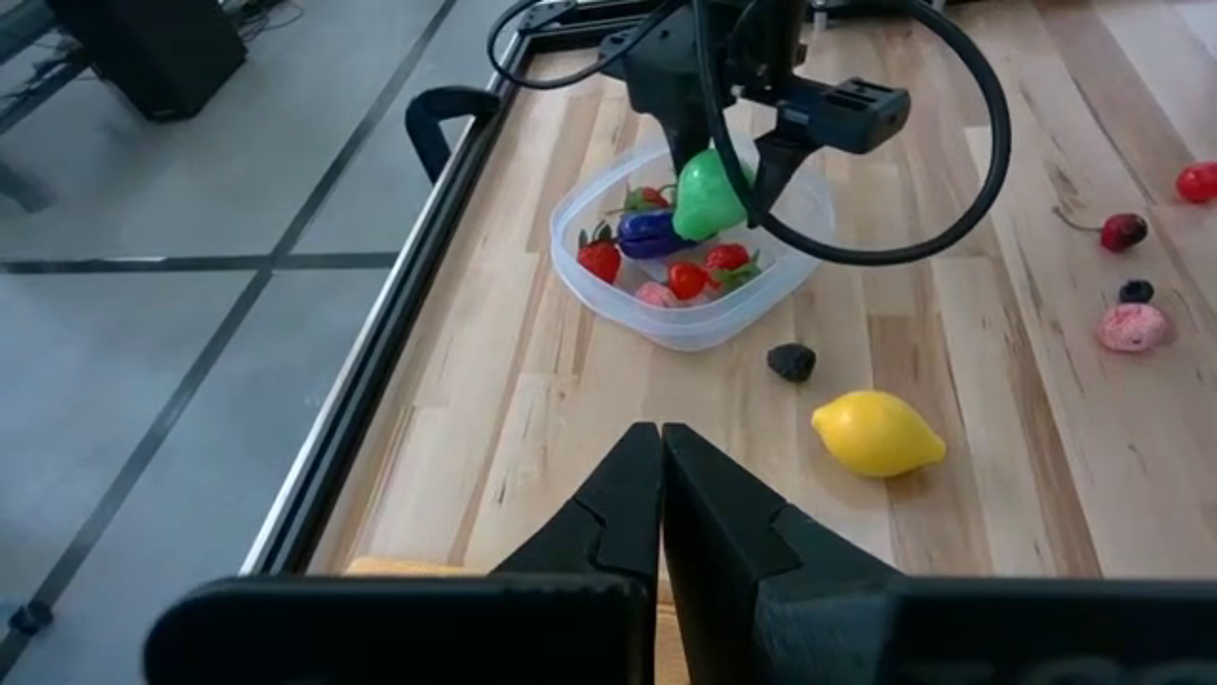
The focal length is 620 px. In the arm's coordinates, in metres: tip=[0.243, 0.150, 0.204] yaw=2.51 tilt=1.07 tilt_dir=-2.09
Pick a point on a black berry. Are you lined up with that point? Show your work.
Black berry: pixel (793, 358)
Where the gripper would land if it went straight down: below the image
Offset right in the image ≈ 0.056 m
Offset up in the image ≈ 0.178 m
Image right, in the arm's axes = (cos(yaw), sin(yaw)) = (cos(2.51), sin(2.51)) = (-0.807, 0.590)
Image up, in the arm's axes = (-sin(yaw), cos(yaw)) = (-0.590, -0.807)
Move = offset right × image right + offset up × image up = 0.056 × (-0.807, 0.590) + 0.178 × (-0.590, -0.807) = (-0.150, -0.111) m
Goal = tip + move = (0.243, 0.150) + (-0.150, -0.111) = (0.093, 0.039) m
Length of the move = √((-0.150)² + (-0.111)²) = 0.187 m
Lined up (within 0.02 m)? 0.187 ≥ 0.02, so no
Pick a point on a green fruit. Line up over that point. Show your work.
Green fruit: pixel (710, 191)
Where the gripper would land if it went straight down: below the image
Offset right in the image ≈ 0.021 m
Offset up in the image ≈ 0.271 m
Image right, in the arm's axes = (cos(yaw), sin(yaw)) = (cos(2.51), sin(2.51)) = (-0.807, 0.590)
Image up, in the arm's axes = (-sin(yaw), cos(yaw)) = (-0.590, -0.807)
Move = offset right × image right + offset up × image up = 0.021 × (-0.807, 0.590) + 0.271 × (-0.590, -0.807) = (-0.177, -0.206) m
Goal = tip + move = (0.243, 0.150) + (-0.177, -0.206) = (0.066, -0.056) m
Length of the move = √((-0.177)² + (-0.206)²) = 0.272 m
Already lined up (within 0.02 m)? 0.272 ≥ 0.02, so no
